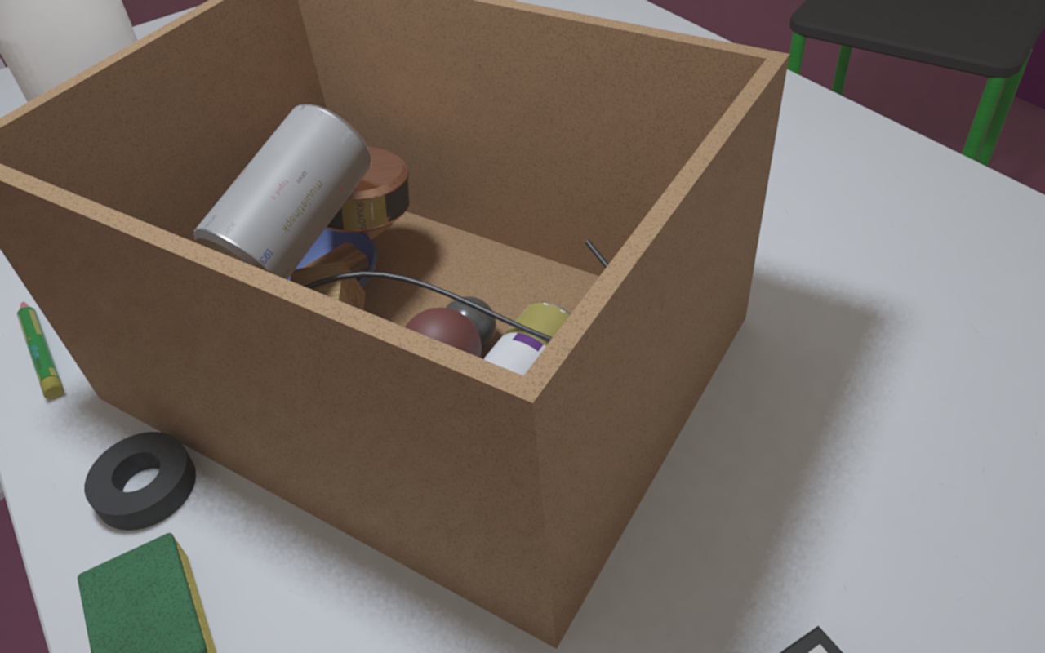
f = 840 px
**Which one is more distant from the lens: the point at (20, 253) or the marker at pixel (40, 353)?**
the marker at pixel (40, 353)

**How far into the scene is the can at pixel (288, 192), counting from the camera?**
55 cm

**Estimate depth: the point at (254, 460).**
54 cm

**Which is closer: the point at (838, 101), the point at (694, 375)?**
the point at (694, 375)

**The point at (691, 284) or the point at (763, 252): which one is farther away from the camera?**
the point at (763, 252)

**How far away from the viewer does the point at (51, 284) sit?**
53 cm

